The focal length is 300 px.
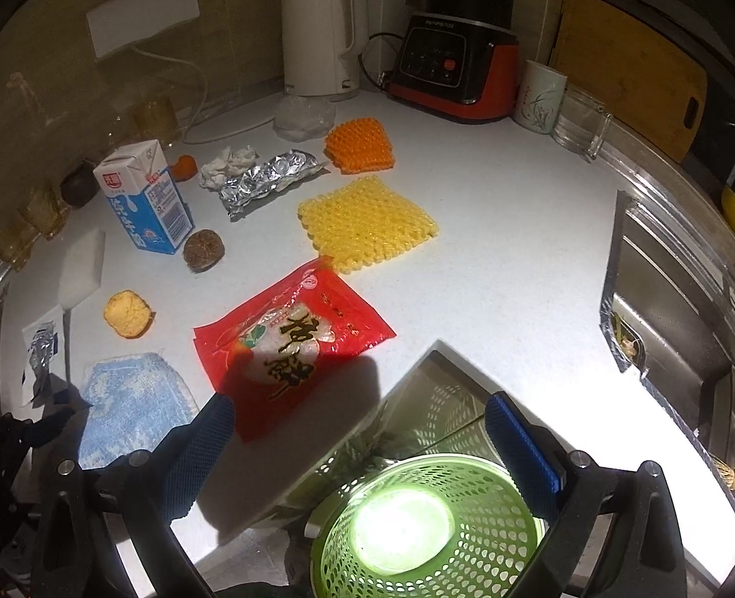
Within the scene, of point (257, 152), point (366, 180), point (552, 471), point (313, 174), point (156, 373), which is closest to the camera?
point (552, 471)

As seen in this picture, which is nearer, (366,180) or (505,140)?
(366,180)

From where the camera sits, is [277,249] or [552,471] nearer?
[552,471]

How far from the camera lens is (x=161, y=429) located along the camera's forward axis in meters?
0.15

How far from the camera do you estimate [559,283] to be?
0.770 ft

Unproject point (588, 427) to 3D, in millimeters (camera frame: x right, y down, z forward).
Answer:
(162, 90, 161)

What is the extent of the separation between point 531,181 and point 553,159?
0.420ft

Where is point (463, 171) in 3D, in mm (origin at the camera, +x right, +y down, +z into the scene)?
(116, -153, 329)

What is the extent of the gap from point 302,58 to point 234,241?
40.1cm

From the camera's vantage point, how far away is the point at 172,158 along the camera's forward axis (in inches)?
14.45

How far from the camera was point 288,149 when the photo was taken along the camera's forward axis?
35.4 centimetres

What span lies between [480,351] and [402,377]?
0.192ft

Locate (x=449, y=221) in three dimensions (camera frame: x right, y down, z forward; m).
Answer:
(0.077, -0.073, 0.272)

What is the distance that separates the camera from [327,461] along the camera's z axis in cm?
15.5

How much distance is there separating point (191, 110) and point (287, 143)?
283mm

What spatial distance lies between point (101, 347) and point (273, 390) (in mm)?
175

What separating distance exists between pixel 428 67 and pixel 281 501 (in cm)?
57.5

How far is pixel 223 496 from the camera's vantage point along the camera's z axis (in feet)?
0.45

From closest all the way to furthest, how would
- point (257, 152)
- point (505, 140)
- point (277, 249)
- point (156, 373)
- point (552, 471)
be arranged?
1. point (552, 471)
2. point (156, 373)
3. point (277, 249)
4. point (257, 152)
5. point (505, 140)

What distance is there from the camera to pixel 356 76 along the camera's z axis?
0.46 m

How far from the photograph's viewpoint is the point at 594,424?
16.2 centimetres

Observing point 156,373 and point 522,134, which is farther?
point 522,134

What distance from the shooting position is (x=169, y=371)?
0.588 ft
